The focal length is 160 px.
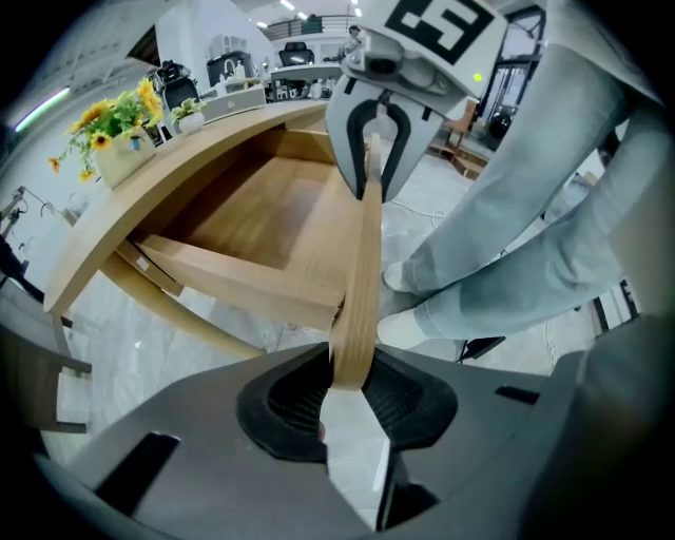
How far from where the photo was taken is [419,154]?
0.366 ft

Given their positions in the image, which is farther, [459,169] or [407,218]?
[459,169]

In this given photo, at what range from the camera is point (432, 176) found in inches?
43.01

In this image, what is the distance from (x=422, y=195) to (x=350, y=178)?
97.5 cm

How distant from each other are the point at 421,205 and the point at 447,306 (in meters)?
0.696

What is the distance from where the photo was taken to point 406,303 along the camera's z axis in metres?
0.521

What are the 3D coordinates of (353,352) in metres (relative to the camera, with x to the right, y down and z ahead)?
(0.007, 0.046, 0.079)

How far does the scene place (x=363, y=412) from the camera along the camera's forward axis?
33.7 cm

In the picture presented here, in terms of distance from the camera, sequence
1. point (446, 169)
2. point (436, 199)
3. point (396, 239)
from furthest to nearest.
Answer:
point (446, 169) > point (436, 199) > point (396, 239)

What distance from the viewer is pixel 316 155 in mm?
268

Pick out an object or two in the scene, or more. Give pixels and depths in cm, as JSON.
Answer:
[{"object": "white shoes", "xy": [404, 328], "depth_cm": 43.0}]

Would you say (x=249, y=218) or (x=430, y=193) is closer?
(x=249, y=218)

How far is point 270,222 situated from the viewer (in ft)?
0.596

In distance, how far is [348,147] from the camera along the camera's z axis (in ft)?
0.402

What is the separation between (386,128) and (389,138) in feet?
0.442

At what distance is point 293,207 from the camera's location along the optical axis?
197 mm

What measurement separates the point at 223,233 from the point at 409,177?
4.054ft

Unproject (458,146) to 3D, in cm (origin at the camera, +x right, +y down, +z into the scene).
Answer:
(125.7, -131.0, 122.2)
